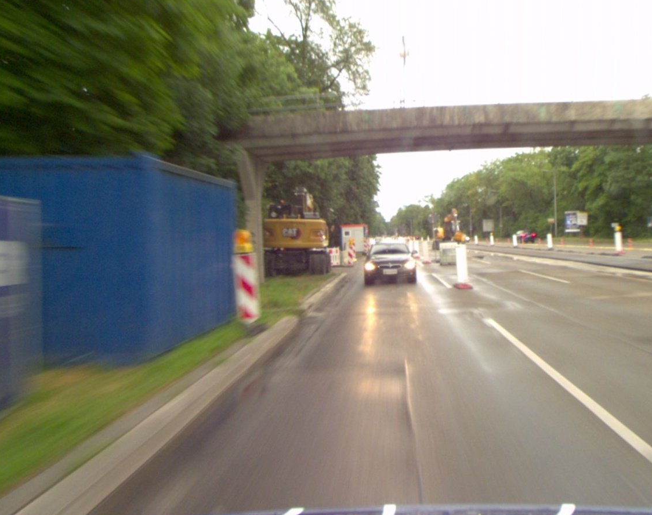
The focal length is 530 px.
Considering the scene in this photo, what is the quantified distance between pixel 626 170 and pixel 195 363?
5478cm

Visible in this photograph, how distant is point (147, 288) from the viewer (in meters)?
6.07

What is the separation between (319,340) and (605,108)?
43.4 feet

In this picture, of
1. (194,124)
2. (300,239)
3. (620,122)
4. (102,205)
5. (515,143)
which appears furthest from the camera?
(300,239)

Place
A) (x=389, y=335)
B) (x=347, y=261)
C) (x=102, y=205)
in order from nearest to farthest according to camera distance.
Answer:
(x=102, y=205) < (x=389, y=335) < (x=347, y=261)

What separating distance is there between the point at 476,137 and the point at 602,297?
735 cm

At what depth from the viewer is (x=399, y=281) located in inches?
677

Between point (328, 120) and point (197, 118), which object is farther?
point (328, 120)

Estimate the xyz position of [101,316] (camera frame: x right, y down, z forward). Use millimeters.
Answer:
(-2367, 632, 6109)

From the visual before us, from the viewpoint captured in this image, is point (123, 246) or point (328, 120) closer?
point (123, 246)

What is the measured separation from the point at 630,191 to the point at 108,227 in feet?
200

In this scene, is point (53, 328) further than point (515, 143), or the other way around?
point (515, 143)

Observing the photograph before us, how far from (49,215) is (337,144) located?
1207 cm

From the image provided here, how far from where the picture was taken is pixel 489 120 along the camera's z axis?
649 inches

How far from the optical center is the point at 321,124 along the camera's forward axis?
17.1 m

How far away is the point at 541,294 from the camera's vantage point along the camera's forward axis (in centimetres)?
1311

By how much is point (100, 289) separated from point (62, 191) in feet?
3.76

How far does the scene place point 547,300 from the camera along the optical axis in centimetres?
1198

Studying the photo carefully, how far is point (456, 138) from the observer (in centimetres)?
1694

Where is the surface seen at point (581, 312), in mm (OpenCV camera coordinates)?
(5099, 1099, 9904)

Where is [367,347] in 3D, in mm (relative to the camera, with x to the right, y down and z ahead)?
(703, 1368, 8155)

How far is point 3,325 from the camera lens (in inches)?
194

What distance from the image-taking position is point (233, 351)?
25.2 feet
